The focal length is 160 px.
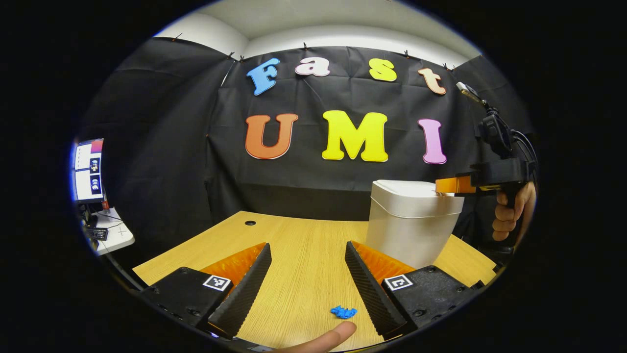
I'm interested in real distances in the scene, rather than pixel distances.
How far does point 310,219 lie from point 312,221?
0.054 meters

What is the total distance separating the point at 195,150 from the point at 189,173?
14.0 cm

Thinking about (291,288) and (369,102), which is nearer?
(291,288)

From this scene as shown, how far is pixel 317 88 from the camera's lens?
70.5 centimetres

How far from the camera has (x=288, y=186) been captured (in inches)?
28.46

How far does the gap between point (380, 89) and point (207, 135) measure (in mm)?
1010

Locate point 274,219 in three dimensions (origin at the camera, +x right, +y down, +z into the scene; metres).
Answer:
(-0.165, 0.197, 0.668)

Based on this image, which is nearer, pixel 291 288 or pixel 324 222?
pixel 291 288

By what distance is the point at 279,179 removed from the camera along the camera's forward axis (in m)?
0.729

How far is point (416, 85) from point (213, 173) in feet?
4.469

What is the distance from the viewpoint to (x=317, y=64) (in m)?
0.690

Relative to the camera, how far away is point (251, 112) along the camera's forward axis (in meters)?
0.726

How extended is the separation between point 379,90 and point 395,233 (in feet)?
2.729

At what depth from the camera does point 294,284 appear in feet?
0.959

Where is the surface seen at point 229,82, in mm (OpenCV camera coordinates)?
(-525, -716, 711)

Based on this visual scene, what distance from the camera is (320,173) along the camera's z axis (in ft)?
2.334

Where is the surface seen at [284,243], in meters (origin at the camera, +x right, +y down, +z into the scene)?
(-0.086, 0.238, 0.476)

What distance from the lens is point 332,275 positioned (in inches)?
12.87

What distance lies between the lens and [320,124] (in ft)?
2.352

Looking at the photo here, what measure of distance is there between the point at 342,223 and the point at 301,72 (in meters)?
0.938

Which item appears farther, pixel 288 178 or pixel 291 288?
pixel 288 178
